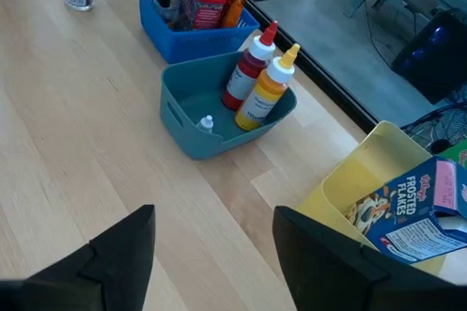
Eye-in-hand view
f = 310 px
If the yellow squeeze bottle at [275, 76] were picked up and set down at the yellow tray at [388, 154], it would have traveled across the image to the right.
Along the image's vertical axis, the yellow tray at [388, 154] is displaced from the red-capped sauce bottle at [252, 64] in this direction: down.
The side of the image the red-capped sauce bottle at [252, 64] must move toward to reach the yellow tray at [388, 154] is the right.
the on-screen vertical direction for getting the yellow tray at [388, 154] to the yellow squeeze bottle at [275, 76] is up
